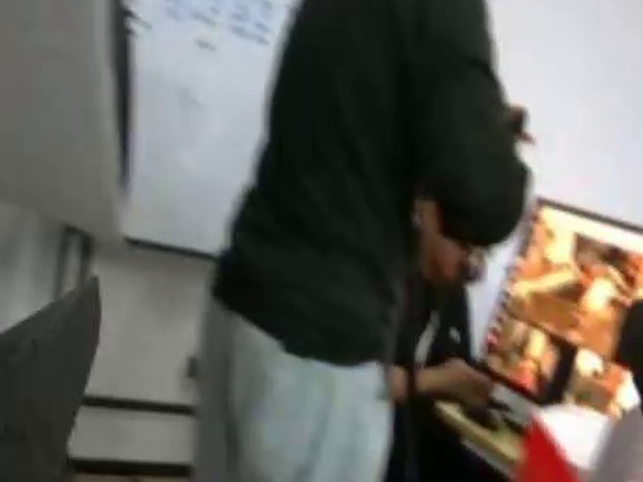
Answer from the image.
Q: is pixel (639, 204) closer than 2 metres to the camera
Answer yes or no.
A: no
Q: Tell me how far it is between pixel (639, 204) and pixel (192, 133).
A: approx 2661 millimetres
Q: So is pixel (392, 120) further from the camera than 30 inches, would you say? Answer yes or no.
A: yes
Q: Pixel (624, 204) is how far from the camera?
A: Close to 3885 millimetres.
